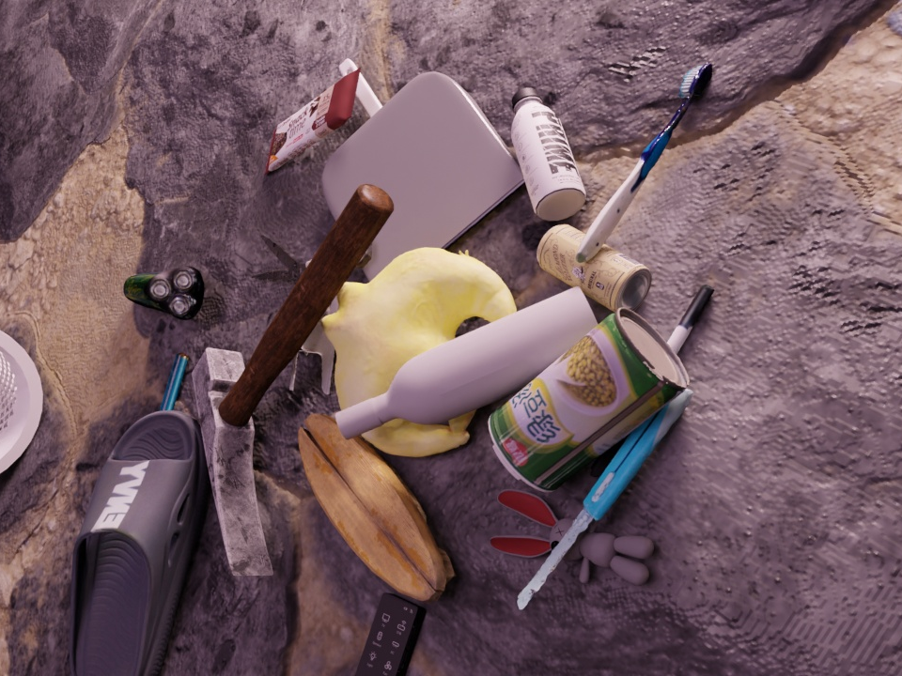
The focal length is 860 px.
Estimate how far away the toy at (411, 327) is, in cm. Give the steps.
Edge pixels: (418, 247), (418, 457)
Actual size across the view ~ 16.5 cm
Apparent size = 457 - 247 = 210 px
Depth = focal length * actual size / apparent size = 860 * 16.5 / 210 = 67.6 cm
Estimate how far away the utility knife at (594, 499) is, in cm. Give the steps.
Edge pixels: (687, 388), (519, 608)
Actual size across the view ~ 17.8 cm
Apparent size = sqrt((687 - 519)**2 + (608 - 388)**2) = 277 px
Depth = focal length * actual size / apparent size = 860 * 17.8 / 277 = 55.3 cm
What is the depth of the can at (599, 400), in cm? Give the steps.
Edge pixels: (503, 465), (663, 339)
Actual size across the view ~ 13.4 cm
Apparent size = sqrt((663 - 503)**2 + (465 - 339)**2) = 204 px
Depth = focal length * actual size / apparent size = 860 * 13.4 / 204 = 56.5 cm
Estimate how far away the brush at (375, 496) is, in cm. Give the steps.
Edge pixels: (304, 421), (440, 595)
Actual size across the view ~ 17.0 cm
Apparent size = sqrt((440 - 304)**2 + (595 - 421)**2) = 221 px
Depth = focal length * actual size / apparent size = 860 * 17.0 / 221 = 66.2 cm
